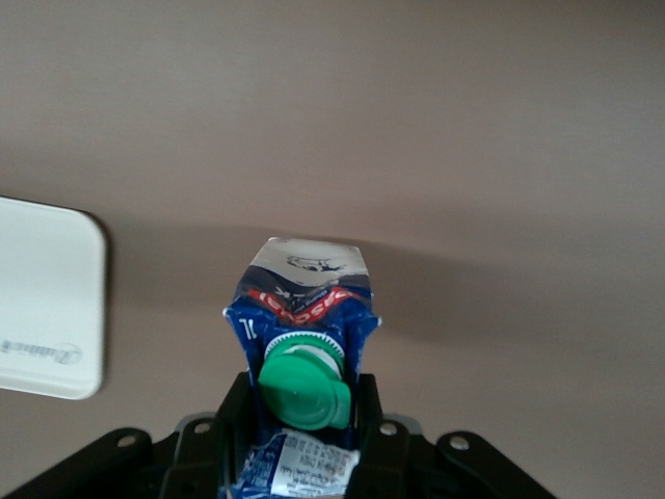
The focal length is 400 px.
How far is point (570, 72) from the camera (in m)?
0.36
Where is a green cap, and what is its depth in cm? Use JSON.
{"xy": [303, 389], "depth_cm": 14.0}
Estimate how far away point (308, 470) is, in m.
0.14
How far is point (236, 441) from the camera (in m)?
0.13
